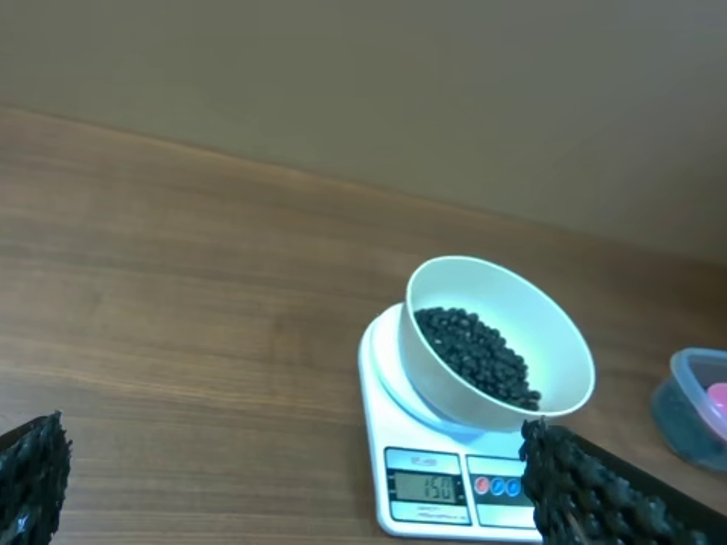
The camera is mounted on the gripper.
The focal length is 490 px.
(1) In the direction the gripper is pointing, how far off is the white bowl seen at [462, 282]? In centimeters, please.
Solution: 35.4 cm
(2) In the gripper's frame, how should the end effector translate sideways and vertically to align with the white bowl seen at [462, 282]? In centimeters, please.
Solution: 14.9 cm to the right, 14.5 cm down
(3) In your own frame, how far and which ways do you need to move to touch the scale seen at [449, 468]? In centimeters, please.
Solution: 11.4 cm to the right, 24.2 cm down, 21.5 cm forward
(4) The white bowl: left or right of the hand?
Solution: right
